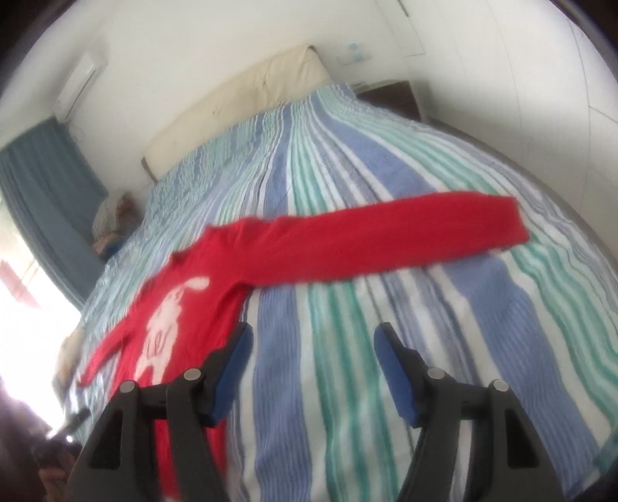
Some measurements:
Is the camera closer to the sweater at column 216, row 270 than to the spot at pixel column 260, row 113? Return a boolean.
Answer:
True
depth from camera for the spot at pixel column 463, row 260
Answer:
Approximately 19.0 cm.
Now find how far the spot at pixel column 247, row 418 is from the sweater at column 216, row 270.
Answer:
Approximately 24.6 cm.
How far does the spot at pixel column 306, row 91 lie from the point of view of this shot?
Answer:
Approximately 129.0 cm.
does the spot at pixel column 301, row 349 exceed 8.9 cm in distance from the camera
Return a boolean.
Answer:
True
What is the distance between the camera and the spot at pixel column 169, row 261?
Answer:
Approximately 49.4 cm.
